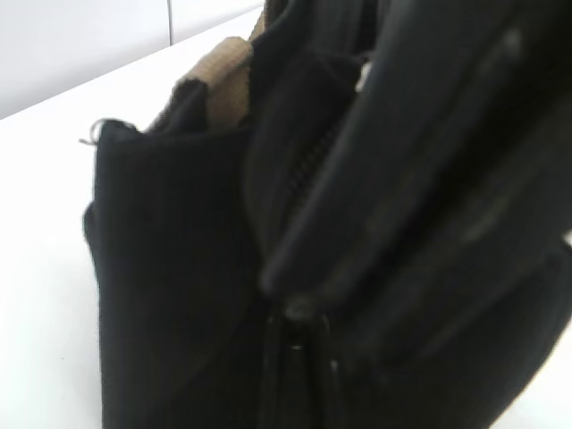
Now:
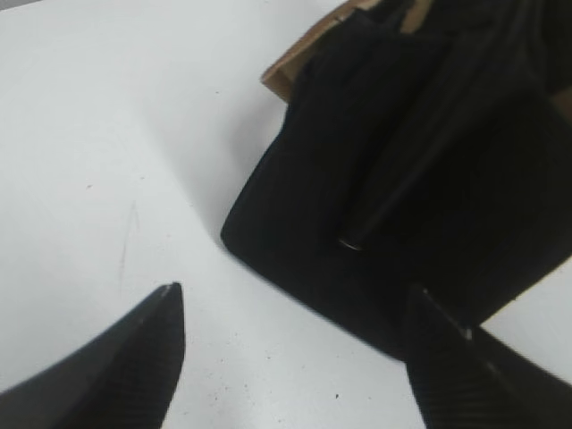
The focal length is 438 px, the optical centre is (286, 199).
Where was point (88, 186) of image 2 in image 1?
out of view
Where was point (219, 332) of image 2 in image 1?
out of view
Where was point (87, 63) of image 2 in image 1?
out of view
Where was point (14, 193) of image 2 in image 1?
out of view
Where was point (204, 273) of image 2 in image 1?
out of view
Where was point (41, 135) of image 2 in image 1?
out of view
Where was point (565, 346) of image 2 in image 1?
out of view
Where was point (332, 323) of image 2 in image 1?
out of view
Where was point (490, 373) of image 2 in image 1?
on the gripper
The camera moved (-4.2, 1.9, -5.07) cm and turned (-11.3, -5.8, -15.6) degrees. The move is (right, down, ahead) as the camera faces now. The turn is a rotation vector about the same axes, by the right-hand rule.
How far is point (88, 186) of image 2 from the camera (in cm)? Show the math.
Match in image 1: out of view, so can't triangulate
Depth by eye ≈ 29.8 cm
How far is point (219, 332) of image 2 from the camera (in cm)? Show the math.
Match in image 1: out of view, so can't triangulate
Depth by eye ≈ 26.6 cm
